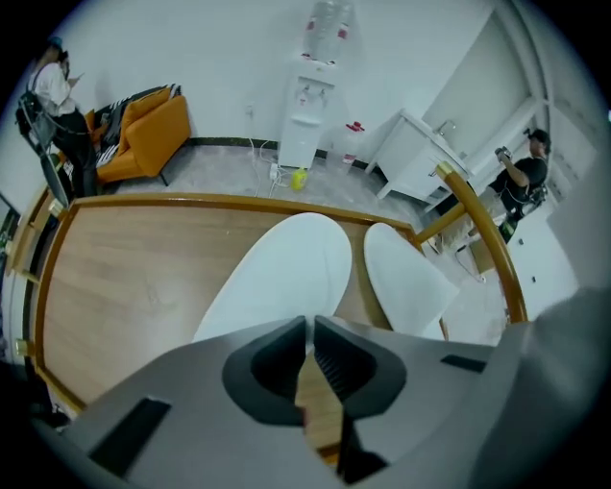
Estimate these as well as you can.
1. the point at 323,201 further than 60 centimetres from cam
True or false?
True.
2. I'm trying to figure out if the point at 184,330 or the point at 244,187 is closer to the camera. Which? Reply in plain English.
The point at 184,330 is closer to the camera.
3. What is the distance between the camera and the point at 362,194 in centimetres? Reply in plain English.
Approximately 131.4 centimetres.
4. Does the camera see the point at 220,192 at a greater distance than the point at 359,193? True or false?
False.
